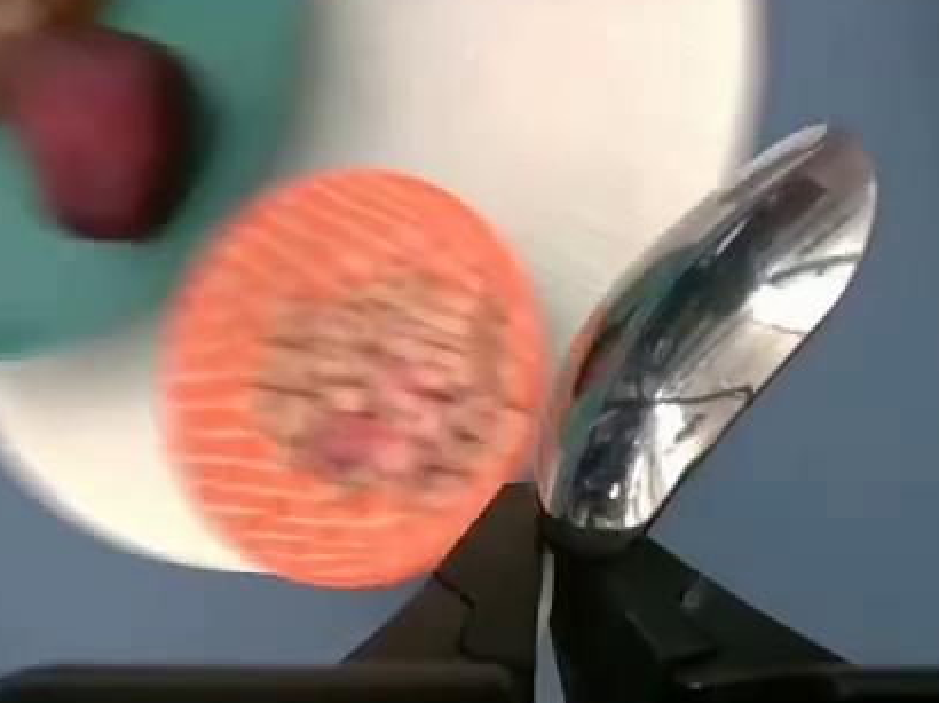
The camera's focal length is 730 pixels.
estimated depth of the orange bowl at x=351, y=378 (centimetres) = 20.9
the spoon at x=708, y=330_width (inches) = 0.8
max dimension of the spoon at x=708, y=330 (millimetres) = 54
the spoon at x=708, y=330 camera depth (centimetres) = 7.8
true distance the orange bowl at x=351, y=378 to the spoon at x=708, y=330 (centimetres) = 14.3
